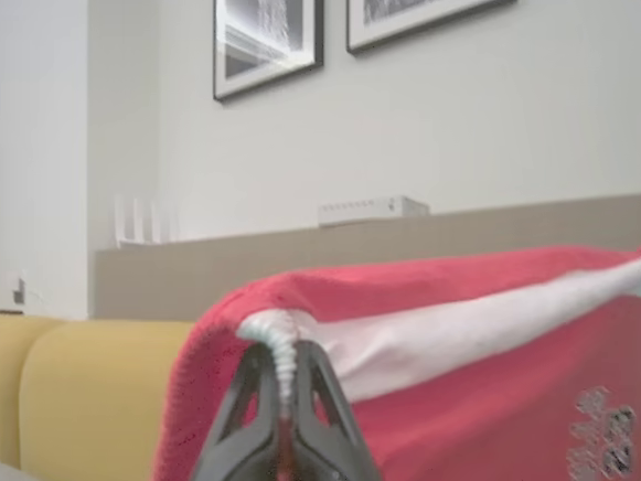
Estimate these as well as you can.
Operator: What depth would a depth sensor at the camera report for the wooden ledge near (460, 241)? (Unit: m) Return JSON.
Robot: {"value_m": 0.93}
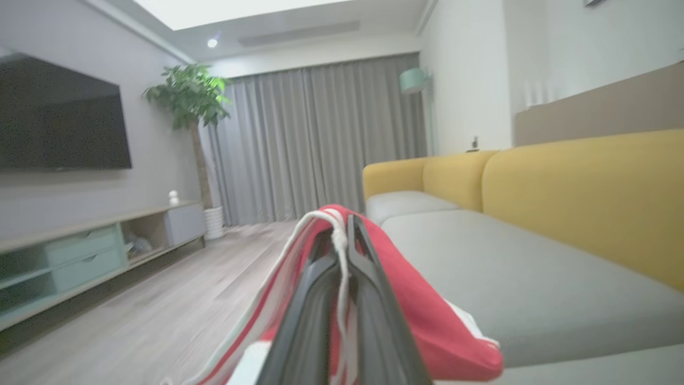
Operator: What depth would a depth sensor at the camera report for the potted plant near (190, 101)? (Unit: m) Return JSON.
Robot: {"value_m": 2.71}
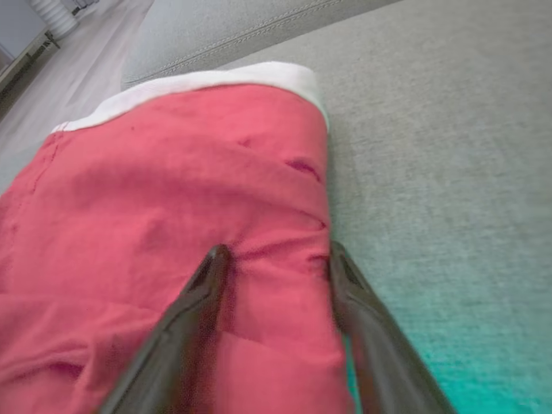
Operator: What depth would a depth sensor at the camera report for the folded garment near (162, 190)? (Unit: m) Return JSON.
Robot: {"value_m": 0.11}
